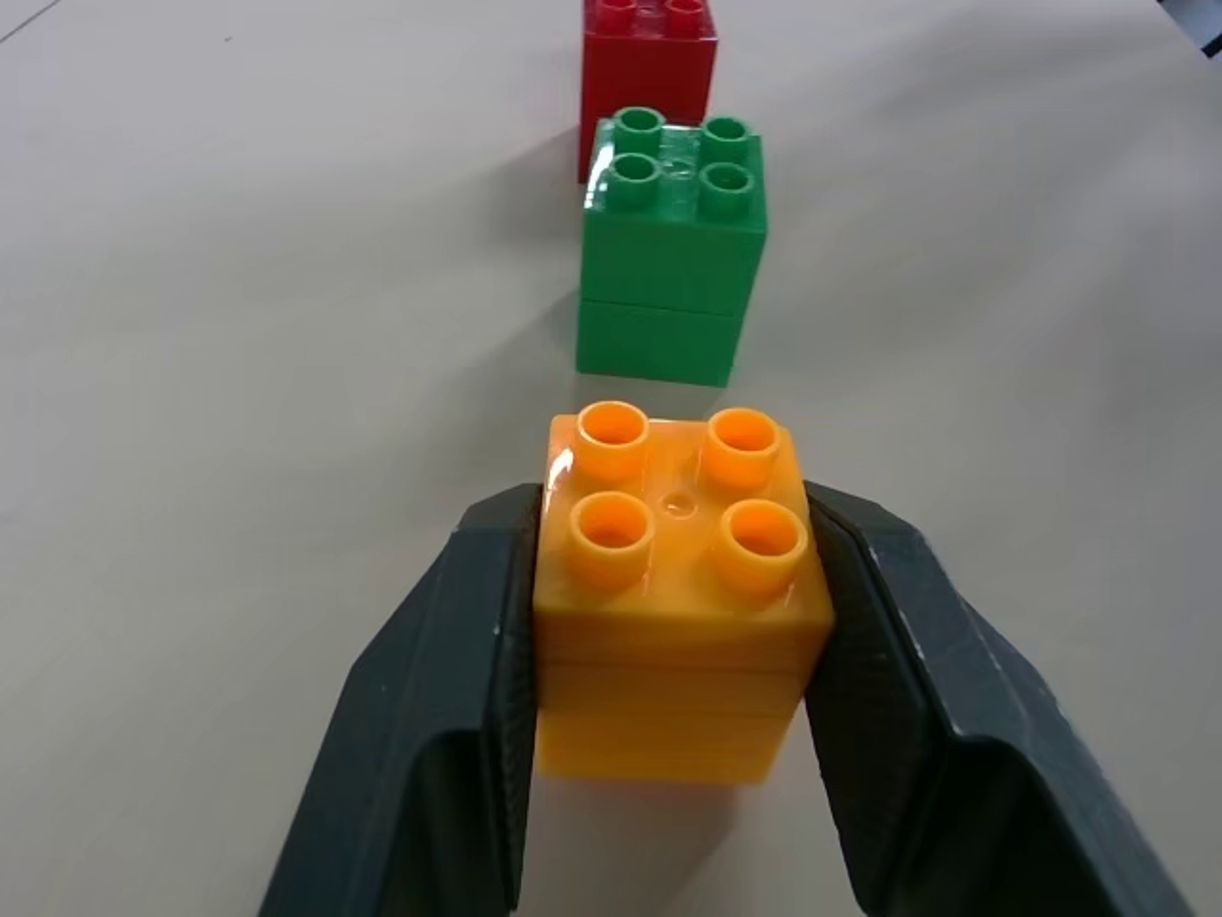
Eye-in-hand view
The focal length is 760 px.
Question: To reach the green cube at (x=676, y=209) in this image, which way should the red cube at (x=646, y=48) go vertically?
Answer: Down

Question: Robot gripper fingers open to 2.3 inches: is the green cube at (x=676, y=209) too wide to fit between them?
Answer: No

